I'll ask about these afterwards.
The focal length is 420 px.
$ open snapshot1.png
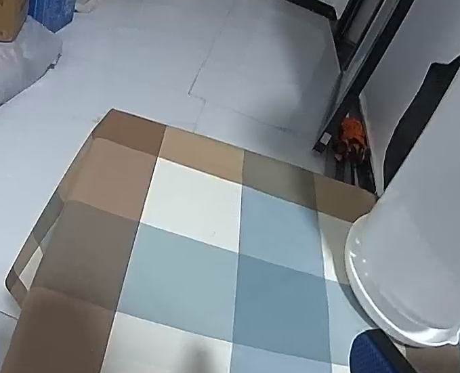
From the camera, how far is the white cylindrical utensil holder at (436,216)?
21 cm.

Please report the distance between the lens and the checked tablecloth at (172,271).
23 cm.

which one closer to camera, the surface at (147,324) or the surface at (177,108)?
The surface at (147,324).

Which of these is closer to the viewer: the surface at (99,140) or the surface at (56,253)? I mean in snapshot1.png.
The surface at (56,253).

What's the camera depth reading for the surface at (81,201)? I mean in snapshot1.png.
24 cm.

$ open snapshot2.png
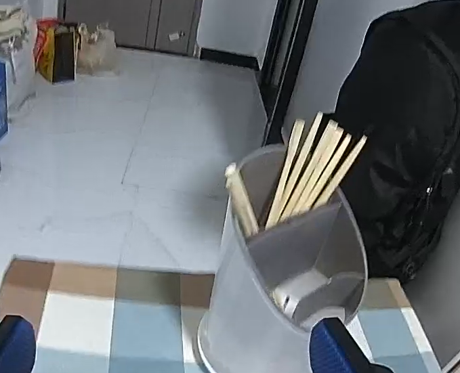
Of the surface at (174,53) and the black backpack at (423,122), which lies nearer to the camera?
The black backpack at (423,122).

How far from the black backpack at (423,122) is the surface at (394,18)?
17 cm.

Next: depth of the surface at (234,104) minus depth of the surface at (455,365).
149 cm.

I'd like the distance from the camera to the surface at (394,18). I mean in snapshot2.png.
52 cm.

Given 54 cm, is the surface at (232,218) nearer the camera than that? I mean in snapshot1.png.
Yes.

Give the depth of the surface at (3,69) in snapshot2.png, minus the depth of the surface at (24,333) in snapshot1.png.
103 cm.

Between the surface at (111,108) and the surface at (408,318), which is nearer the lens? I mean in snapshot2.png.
The surface at (408,318).

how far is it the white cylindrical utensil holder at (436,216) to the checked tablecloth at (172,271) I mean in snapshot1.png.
15 cm.

